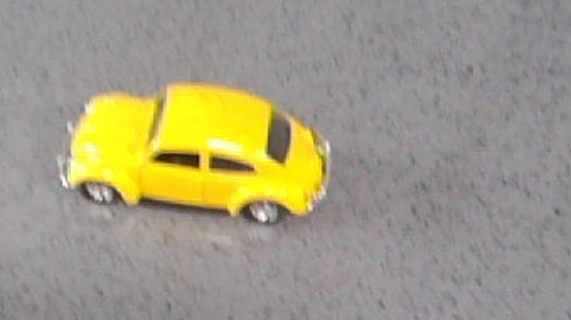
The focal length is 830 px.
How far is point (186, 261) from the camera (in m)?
0.34
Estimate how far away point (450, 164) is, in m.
0.36
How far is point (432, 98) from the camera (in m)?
0.38
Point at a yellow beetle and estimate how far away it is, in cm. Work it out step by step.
Location: (194, 144)
Endpoints: (69, 133), (327, 165)
Size in pixels = √((327 - 69)² + (165 - 133)²) = 260 px
Real size ≈ 10.8 cm
Depth = focal length × real size / size in pixels = 830 × 10.8 / 260 = 34.5 cm
